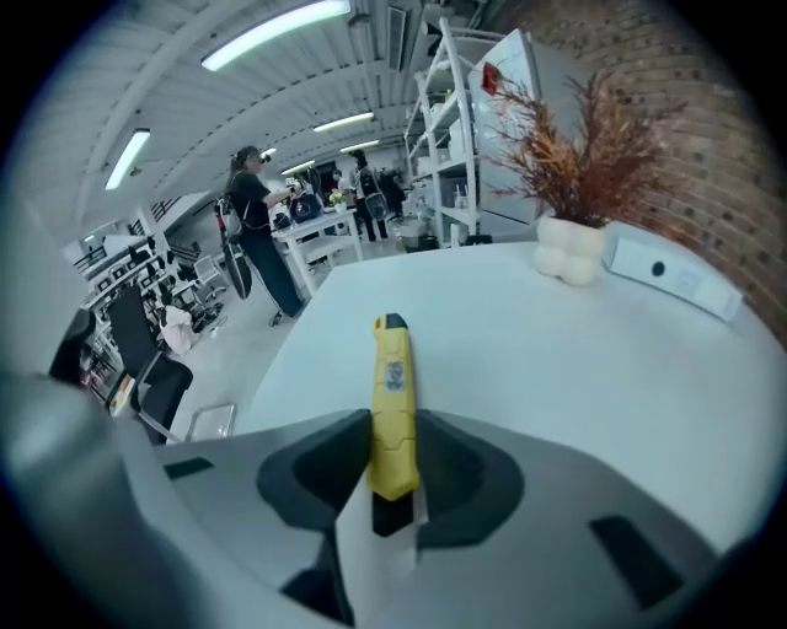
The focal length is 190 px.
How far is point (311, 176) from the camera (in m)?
1.341
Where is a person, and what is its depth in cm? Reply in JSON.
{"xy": [255, 232], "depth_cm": 120.0}
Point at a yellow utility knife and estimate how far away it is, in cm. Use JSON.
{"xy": [394, 401], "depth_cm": 11.2}
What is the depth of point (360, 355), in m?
0.176
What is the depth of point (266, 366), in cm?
126.4
